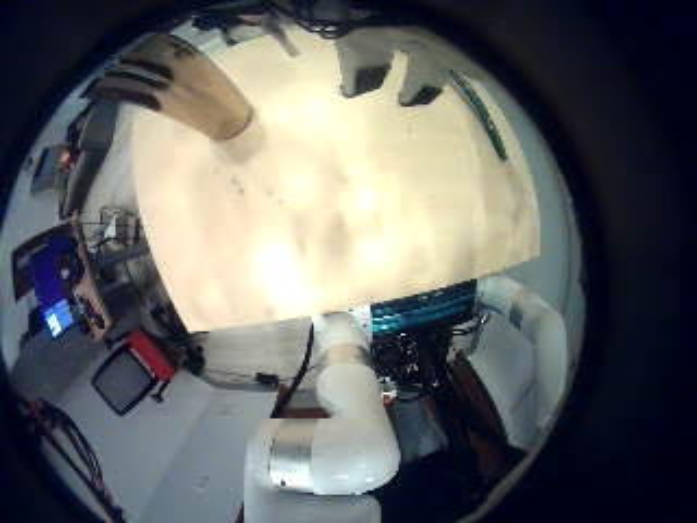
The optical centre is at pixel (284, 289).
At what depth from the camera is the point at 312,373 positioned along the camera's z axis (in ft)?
4.453

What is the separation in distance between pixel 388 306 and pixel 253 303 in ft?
1.054

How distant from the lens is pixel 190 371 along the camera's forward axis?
1.573m

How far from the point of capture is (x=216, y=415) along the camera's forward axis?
4.182ft

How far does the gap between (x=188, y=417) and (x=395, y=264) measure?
2.022m

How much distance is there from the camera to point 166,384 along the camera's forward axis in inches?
41.41

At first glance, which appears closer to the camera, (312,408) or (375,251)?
(375,251)

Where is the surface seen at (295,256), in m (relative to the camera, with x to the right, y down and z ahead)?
(0.015, -0.063, 0.295)

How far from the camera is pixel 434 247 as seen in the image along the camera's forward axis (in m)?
0.234

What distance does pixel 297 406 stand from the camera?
135.0 centimetres

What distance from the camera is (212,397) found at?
1.485m

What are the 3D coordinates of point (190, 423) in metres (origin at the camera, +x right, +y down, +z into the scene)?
(-0.950, 1.319, 1.149)

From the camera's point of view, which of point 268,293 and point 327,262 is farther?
point 268,293

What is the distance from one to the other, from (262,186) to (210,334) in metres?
1.460

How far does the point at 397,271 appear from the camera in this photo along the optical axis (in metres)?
0.268

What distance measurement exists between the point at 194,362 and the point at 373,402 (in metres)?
1.865

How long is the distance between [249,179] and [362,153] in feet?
0.663

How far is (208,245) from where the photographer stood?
317 mm

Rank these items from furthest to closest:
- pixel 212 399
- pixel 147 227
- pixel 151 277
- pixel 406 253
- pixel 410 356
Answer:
pixel 212 399 > pixel 151 277 > pixel 410 356 > pixel 147 227 > pixel 406 253

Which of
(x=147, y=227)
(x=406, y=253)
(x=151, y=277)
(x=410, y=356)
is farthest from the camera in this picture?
(x=151, y=277)

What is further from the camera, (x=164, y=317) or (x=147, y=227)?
(x=164, y=317)

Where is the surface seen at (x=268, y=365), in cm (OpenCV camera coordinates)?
(-16.8, 69.2, 141.3)

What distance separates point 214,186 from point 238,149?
85mm
